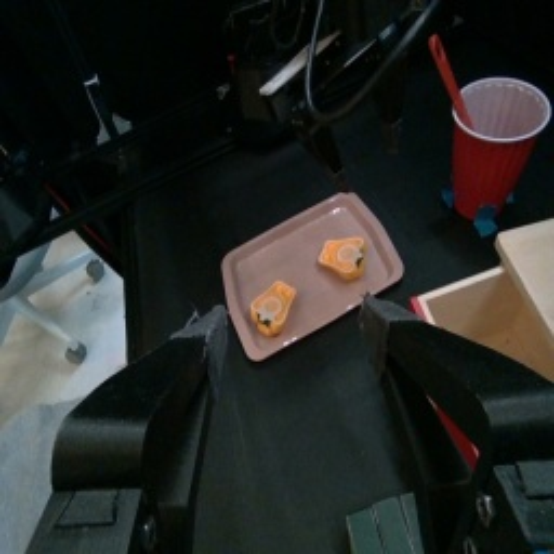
[request] Is the gap between the camera and the spot at (234, 275) smaller than 0.7m?
[reply] Yes.
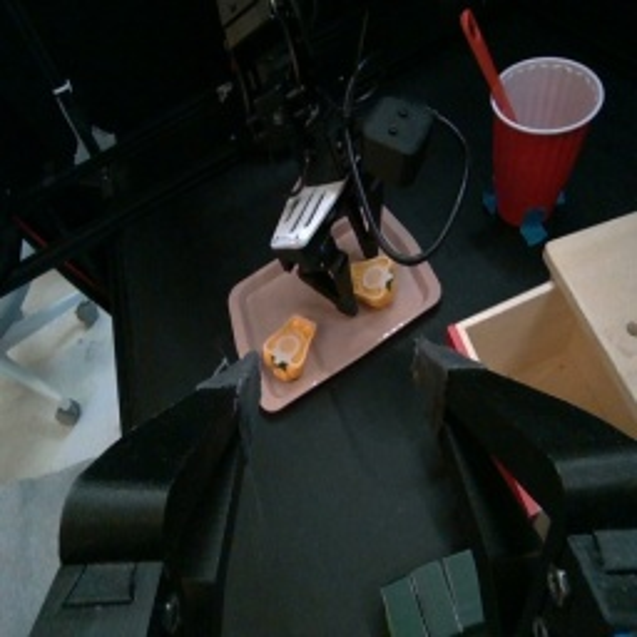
[request] Is the gap between the camera and the spot at (434, 197) smaller than 0.32m?
[reply] No.
